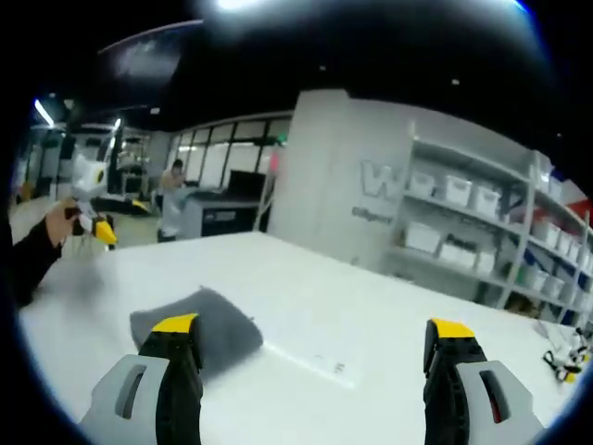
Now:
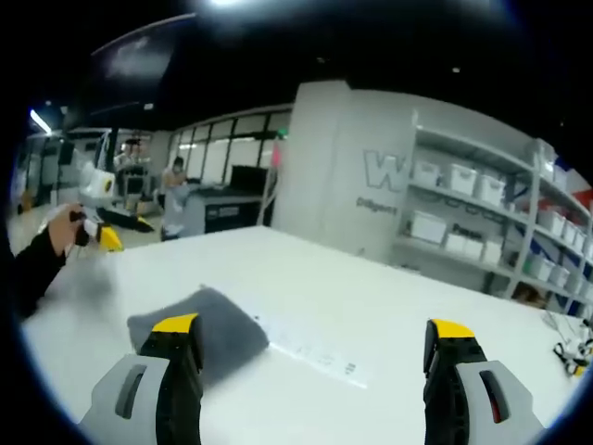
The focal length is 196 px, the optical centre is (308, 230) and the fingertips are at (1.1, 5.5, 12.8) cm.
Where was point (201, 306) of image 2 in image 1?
[200, 306]
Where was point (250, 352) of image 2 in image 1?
[245, 351]
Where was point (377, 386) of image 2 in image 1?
[368, 387]
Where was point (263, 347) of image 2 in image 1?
[258, 346]
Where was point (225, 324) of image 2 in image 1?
[223, 323]
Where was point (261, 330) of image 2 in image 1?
[257, 330]
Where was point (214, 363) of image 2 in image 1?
[211, 360]
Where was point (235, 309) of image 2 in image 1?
[234, 309]
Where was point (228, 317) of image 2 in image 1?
[226, 317]
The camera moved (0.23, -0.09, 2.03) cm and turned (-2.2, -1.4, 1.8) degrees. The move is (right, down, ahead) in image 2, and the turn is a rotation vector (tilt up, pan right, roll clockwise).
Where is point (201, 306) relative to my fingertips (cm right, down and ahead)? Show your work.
Same point in image 1: (200, 306)
Lens distortion: too large to triangulate
Depth by eye ≈ 28.4 cm
Right of the camera ≈ -18.6 cm
Down from the camera ≈ 13.1 cm
Offset = (right, down, depth) - fingertips = (-18.6, 13.1, 28.4) - (1.1, 5.5, 12.8) = (-19.7, 7.6, 15.6) cm
Between the fingers? no
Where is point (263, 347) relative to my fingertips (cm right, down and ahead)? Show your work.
Same point in image 1: (258, 346)
Lens distortion: too large to triangulate
Depth by eye ≈ 27.9 cm
Right of the camera ≈ -7.5 cm
Down from the camera ≈ 19.4 cm
Offset = (right, down, depth) - fingertips = (-7.5, 19.4, 27.9) - (1.1, 5.5, 12.8) = (-8.6, 13.9, 15.1) cm
Between the fingers? no
